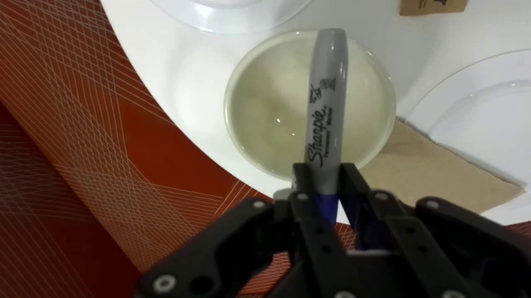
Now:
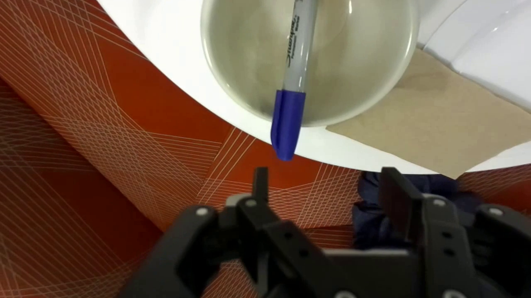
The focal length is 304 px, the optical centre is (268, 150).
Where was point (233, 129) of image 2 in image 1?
[236, 183]
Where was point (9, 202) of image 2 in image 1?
[8, 249]
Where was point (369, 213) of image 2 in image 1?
hidden
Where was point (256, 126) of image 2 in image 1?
[261, 181]
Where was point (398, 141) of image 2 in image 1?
hidden
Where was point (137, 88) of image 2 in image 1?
[149, 143]
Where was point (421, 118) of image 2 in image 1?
[407, 179]
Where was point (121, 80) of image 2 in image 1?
[135, 136]
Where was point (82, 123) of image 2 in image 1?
[91, 173]
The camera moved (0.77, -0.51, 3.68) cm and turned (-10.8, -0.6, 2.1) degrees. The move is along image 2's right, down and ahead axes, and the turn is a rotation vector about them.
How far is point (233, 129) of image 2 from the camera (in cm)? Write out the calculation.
In image 1: (236, 183)
Lens distortion: small
With the camera's turn undone = (236, 183) rotated by (10.8, 0.6, -2.1) degrees = (239, 127)
Shift in x = 239 - 233 = 6 px, too small to triangulate
Depth ≈ 64.3 cm
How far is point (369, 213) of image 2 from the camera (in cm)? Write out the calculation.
In image 1: hidden, so can't triangulate
Depth ≈ 84.7 cm
